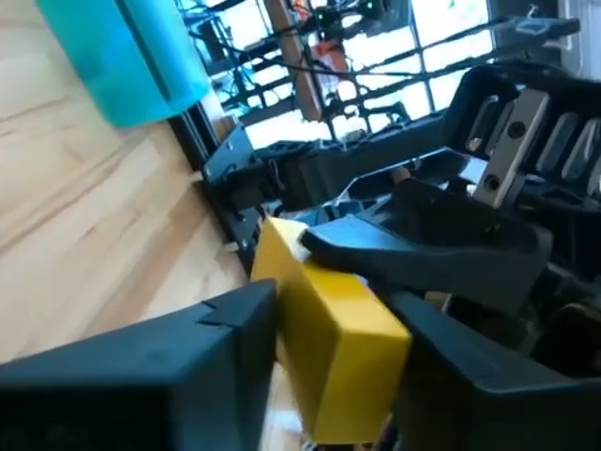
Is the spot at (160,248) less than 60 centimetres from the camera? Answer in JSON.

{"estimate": true}

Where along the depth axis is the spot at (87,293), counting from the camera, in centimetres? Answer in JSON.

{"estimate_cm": 30.0}

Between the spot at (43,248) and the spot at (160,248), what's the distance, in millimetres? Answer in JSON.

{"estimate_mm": 136}

